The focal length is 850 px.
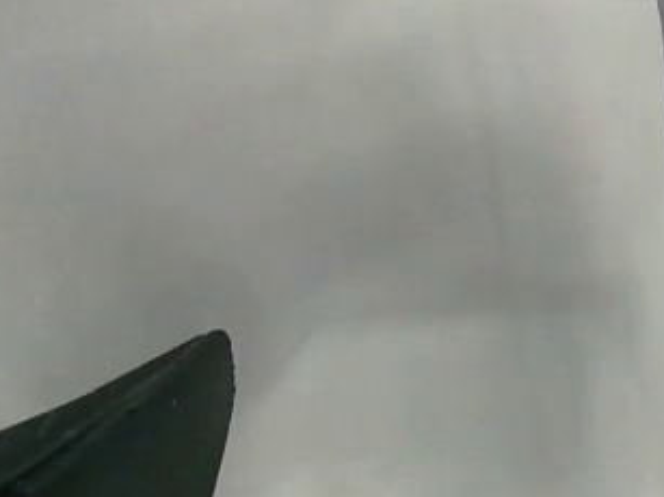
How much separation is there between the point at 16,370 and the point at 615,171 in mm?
151

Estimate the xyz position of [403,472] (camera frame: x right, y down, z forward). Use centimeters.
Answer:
(1.9, 5.9, 22.4)

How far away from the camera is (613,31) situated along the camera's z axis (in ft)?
0.69

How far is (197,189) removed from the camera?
7.58 inches

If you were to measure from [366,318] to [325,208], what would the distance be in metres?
0.03

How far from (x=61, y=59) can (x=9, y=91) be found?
1.2 cm

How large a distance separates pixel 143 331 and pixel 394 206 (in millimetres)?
64

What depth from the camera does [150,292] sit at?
0.635 feet

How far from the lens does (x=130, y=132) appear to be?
0.611 feet

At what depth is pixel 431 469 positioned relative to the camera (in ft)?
0.74

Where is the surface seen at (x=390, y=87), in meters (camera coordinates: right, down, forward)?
(0.014, -0.038, 0.204)

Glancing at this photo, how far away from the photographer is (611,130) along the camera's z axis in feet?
0.72

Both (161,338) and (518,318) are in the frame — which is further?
(518,318)

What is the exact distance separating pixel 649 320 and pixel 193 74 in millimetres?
140

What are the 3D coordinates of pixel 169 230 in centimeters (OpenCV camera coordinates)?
(-3.4, -0.4, 19.2)

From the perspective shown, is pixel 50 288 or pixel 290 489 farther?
pixel 290 489

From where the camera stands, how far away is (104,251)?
0.19 m

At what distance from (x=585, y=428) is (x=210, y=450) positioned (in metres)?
0.14

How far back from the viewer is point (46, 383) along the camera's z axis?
19.0 cm

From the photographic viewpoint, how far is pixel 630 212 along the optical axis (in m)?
0.23

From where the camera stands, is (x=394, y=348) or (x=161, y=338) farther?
(x=394, y=348)
